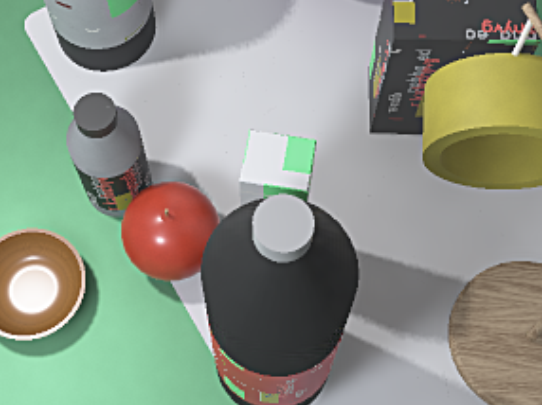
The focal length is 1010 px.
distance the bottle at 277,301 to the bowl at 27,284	13 inches.
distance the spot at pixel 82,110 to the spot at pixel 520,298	14 inches.
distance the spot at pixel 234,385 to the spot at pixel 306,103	11 inches.
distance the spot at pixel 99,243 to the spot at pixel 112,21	7 inches.
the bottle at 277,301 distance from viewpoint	21 inches.
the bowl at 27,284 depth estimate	31 inches.
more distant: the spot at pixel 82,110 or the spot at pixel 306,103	The spot at pixel 306,103.
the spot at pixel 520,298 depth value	31 inches.
